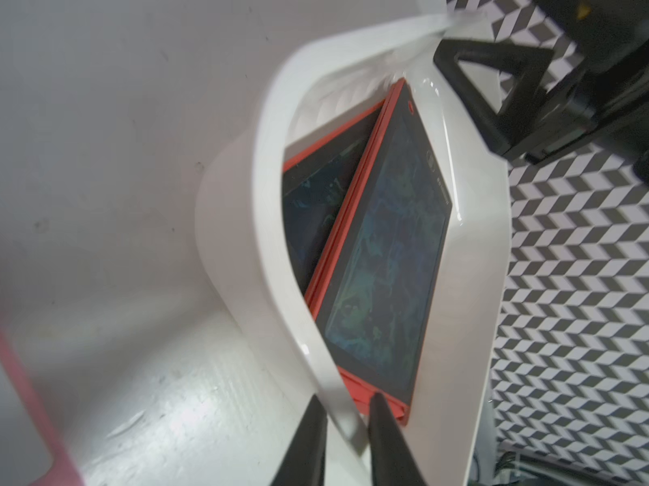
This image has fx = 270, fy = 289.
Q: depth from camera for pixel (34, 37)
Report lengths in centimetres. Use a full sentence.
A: The range from the camera to pixel (34, 37) is 9.1 centimetres.
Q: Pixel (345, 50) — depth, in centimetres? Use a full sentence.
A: The distance between the lens and pixel (345, 50) is 9.4 centimetres.
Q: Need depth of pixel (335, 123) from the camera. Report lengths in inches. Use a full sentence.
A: The camera is separated from pixel (335, 123) by 6.7 inches.
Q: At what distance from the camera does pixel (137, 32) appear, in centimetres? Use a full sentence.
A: In this image, the depth of pixel (137, 32) is roughly 11.4 centimetres.
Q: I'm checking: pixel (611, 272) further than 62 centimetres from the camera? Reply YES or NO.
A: NO
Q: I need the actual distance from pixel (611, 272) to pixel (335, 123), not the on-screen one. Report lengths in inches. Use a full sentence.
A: The segment joining pixel (611, 272) and pixel (335, 123) has a length of 20.3 inches.
